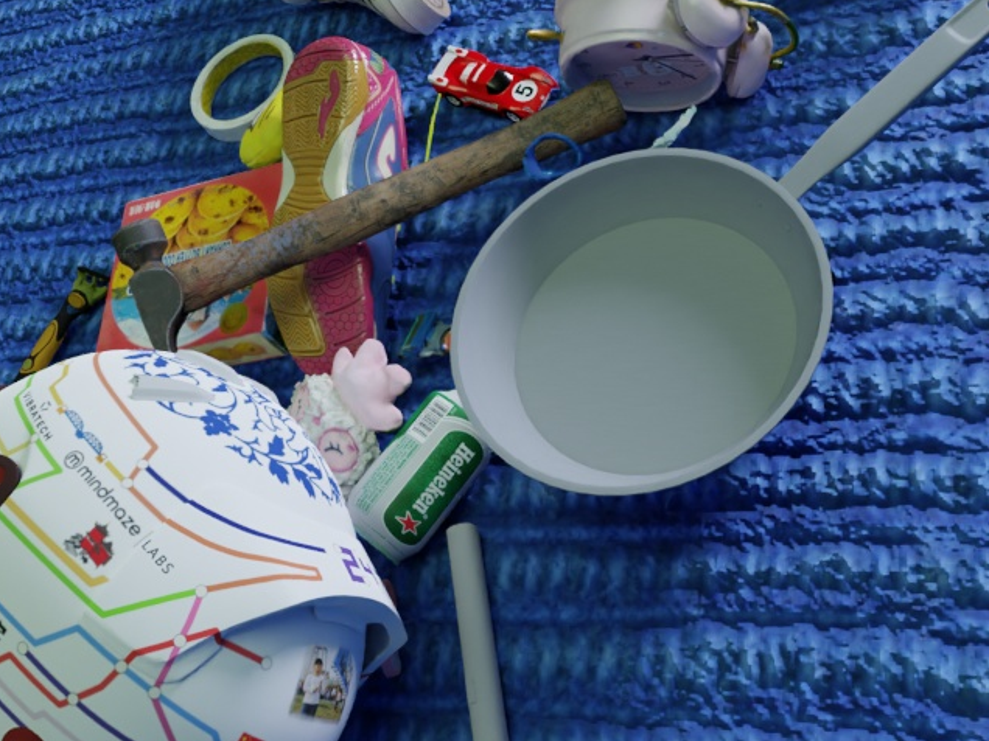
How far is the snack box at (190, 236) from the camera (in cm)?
102.0
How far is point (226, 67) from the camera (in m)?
1.121
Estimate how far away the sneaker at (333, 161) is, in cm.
96.6
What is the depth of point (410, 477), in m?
0.810
